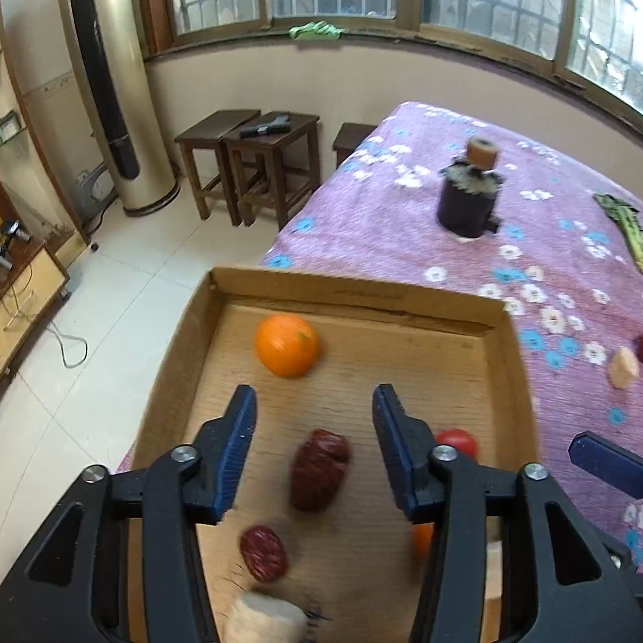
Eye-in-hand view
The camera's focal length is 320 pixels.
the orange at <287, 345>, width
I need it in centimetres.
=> 3.9 cm
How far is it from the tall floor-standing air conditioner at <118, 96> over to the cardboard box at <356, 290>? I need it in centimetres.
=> 164.4 cm
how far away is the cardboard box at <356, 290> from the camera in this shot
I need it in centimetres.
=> 19.8 cm
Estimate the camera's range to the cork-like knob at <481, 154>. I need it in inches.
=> 9.2 in
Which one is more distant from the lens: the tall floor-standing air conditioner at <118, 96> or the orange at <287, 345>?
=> The tall floor-standing air conditioner
